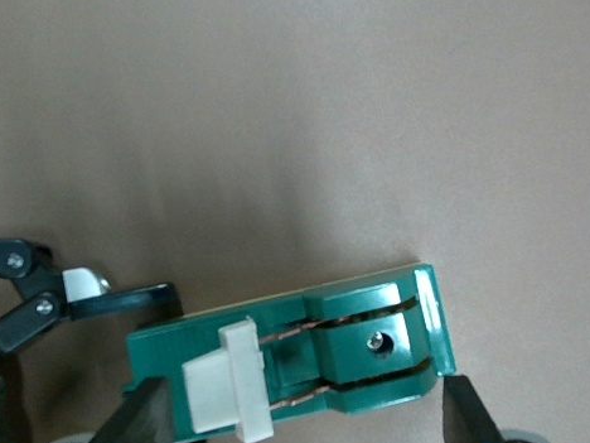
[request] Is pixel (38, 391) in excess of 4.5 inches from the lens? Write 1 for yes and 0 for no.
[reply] 1
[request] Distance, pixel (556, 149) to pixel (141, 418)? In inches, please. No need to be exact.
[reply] About 8 inches.
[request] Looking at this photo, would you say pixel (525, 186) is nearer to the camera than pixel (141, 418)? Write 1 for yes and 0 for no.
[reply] 0
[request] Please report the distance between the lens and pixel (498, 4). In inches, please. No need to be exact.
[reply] About 9 inches.
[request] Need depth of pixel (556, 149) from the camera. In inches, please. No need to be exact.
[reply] About 8 inches.
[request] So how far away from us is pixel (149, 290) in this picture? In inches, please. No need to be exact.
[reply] About 8 inches.
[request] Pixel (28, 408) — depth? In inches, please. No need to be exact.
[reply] About 8 inches.
